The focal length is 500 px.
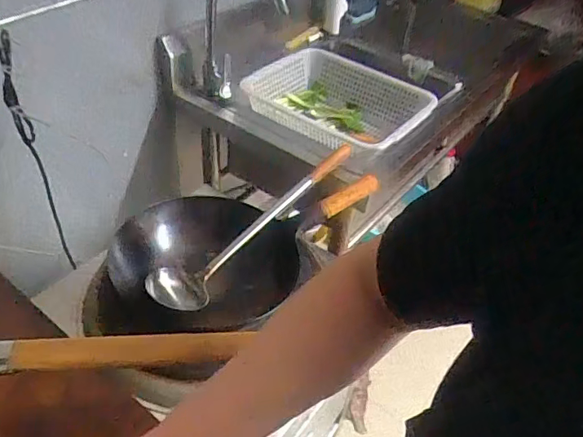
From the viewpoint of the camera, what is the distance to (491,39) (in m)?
1.36

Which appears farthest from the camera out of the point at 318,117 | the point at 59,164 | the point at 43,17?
the point at 318,117

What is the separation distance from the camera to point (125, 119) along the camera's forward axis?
3.898ft

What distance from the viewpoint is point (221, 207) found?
926 mm

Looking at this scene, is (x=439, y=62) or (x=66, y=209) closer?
(x=66, y=209)

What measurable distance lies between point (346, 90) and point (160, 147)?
49.6 cm

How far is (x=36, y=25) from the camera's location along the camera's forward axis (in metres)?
0.88

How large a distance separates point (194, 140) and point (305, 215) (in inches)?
15.53

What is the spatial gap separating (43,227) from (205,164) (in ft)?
1.29

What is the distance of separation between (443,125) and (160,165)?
676mm

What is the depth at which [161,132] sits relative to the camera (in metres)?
1.11

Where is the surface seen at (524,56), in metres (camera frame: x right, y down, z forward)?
(0.677, -0.470, 1.460)

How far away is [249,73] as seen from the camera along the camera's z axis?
120.4cm

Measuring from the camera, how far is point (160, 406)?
0.77m

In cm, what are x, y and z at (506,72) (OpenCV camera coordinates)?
(61.8, -41.8, 144.4)

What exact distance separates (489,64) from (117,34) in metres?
0.91

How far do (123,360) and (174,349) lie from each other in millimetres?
51

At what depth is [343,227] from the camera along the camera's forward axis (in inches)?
42.73

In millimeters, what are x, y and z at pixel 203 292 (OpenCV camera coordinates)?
(-152, 127, 868)

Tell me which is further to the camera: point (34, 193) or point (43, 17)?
point (34, 193)

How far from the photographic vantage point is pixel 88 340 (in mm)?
511

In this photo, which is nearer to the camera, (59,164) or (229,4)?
(59,164)

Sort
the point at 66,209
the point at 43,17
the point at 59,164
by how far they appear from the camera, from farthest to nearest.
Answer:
1. the point at 66,209
2. the point at 59,164
3. the point at 43,17
